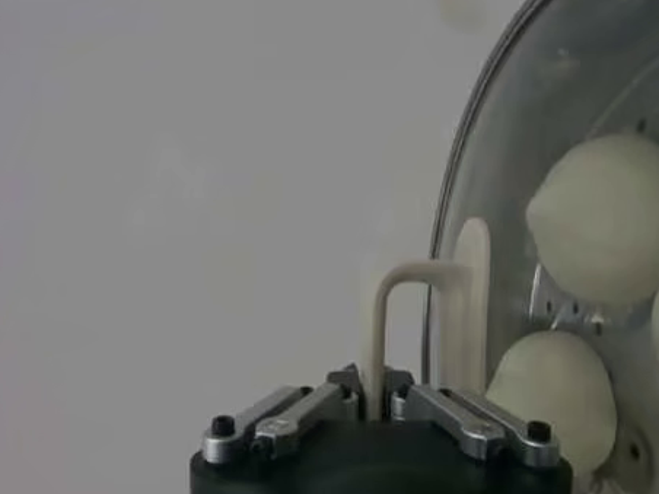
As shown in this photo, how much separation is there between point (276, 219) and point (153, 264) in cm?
13.7

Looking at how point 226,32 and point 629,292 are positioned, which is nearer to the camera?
point 629,292

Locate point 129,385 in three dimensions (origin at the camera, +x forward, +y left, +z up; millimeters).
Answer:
(496, 205, -142)

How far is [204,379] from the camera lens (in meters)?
0.49

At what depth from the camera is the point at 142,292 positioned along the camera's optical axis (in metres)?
0.51

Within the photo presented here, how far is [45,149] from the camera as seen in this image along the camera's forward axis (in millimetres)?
528

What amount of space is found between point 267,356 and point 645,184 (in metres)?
0.38

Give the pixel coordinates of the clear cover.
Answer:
[564, 73]

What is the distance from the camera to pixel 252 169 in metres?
0.51

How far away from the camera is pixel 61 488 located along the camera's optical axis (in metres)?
0.49

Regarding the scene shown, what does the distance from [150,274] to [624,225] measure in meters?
0.44

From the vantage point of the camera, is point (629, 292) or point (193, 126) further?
point (193, 126)

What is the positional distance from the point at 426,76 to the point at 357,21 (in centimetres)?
9.3

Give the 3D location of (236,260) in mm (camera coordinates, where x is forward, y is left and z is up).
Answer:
(510, 97, -14)

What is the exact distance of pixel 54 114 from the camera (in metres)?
0.53

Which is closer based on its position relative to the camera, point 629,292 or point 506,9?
point 629,292

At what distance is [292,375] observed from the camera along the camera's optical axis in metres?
0.49

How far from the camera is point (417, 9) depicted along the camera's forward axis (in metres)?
0.51
